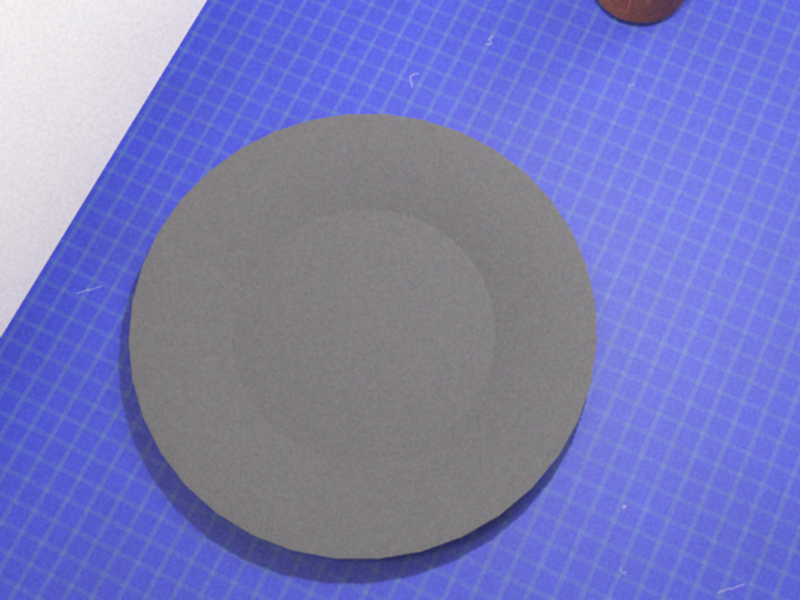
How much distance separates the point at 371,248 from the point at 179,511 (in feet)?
0.54

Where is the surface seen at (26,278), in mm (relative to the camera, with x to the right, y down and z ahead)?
(-192, -11, 625)

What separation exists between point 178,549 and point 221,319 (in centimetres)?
11.6

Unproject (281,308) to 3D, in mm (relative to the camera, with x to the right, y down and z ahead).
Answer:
(-61, 4, 622)

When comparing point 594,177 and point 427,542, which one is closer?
point 427,542

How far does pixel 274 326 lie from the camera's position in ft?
2.03

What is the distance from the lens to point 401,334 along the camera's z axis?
2.018 feet

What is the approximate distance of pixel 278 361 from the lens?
612mm

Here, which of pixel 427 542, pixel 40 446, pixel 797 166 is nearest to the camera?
pixel 427 542

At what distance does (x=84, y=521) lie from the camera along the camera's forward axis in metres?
0.59

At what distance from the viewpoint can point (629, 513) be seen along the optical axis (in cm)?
58.6

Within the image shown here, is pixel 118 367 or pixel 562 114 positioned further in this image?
pixel 562 114

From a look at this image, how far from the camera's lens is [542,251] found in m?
0.62

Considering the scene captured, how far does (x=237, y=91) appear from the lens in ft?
2.19

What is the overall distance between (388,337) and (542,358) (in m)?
0.08

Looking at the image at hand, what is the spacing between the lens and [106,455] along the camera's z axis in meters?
0.60

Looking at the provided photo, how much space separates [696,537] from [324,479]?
18.1 cm
